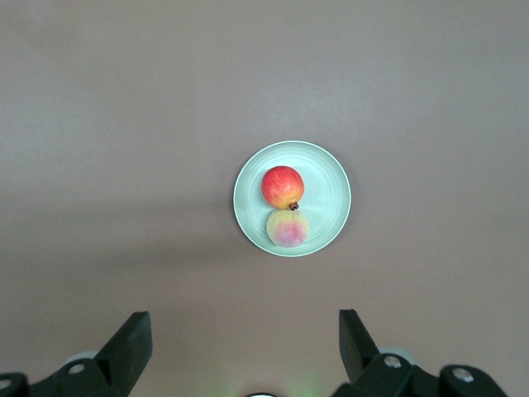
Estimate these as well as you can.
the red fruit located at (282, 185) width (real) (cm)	7.5
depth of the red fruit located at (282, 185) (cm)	55.5
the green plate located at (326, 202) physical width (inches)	8.8
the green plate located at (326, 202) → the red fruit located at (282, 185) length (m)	0.120
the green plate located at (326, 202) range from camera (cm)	62.9
